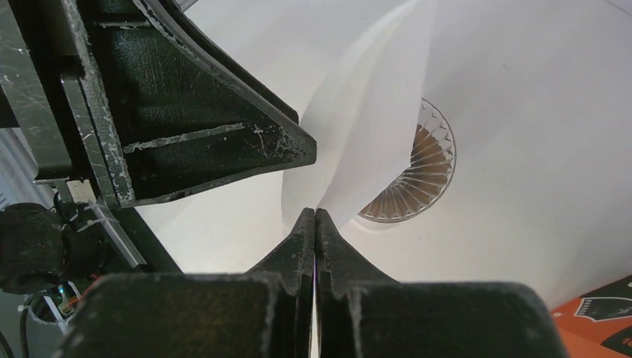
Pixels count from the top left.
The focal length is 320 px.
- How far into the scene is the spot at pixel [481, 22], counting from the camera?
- 47.5 centimeters
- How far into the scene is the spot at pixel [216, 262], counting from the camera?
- 43.1 centimeters
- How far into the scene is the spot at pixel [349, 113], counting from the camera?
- 15.0 centimeters
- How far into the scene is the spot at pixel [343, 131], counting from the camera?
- 15.1 centimeters
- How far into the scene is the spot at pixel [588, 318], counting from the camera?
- 32.0 centimeters
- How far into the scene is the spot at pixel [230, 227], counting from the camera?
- 44.1 centimeters
